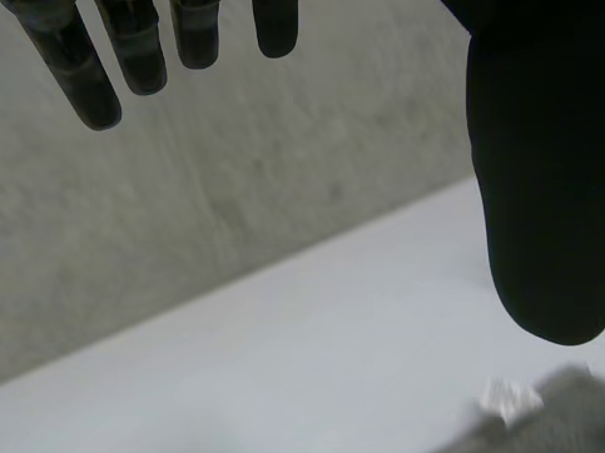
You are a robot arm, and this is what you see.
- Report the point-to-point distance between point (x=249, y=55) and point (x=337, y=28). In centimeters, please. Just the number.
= 15.4
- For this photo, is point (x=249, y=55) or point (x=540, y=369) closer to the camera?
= point (x=540, y=369)
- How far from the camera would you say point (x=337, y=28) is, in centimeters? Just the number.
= 76.0
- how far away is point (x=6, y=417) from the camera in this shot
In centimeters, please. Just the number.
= 53.0
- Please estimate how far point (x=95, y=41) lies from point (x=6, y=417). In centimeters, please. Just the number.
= 45.1
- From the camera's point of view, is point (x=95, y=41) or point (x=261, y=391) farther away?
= point (x=95, y=41)
